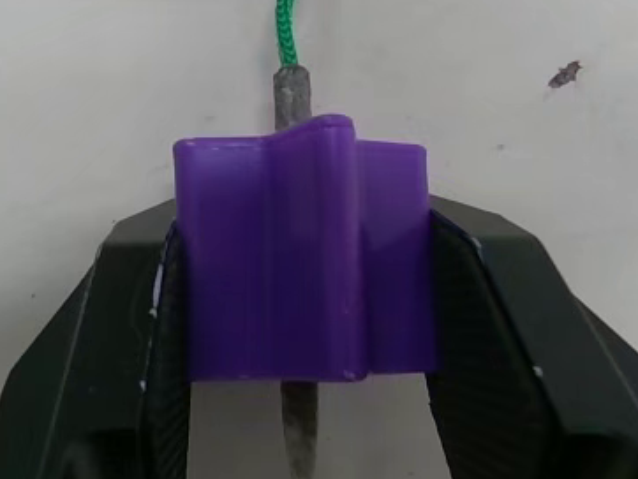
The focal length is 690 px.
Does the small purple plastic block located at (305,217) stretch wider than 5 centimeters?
no

